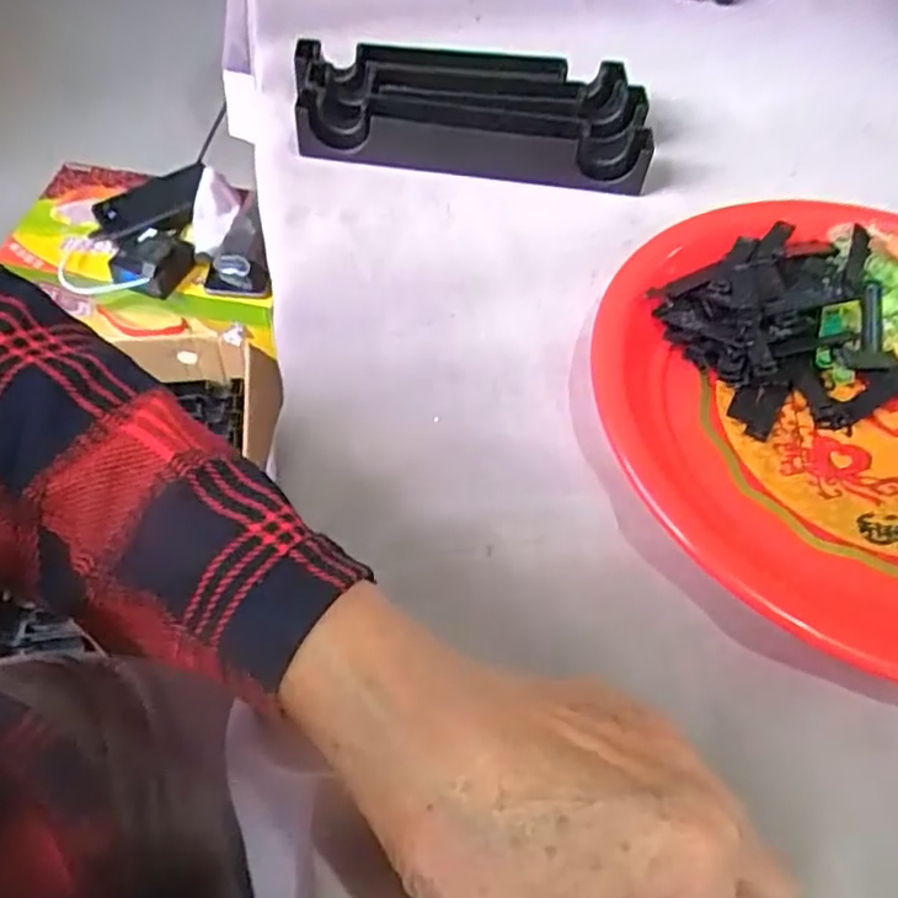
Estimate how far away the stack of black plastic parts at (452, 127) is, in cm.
46.2
